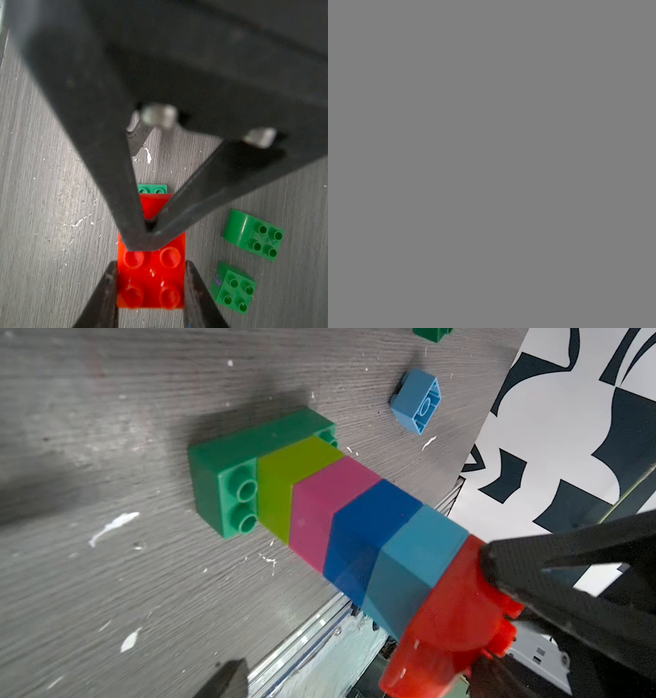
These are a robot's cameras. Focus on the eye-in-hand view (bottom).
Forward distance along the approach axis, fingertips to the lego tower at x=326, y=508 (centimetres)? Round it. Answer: Approx. 3 centimetres.
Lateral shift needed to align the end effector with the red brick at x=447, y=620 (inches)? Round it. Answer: 1 inch right, more or less.
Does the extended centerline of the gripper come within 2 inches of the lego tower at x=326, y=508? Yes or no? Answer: yes
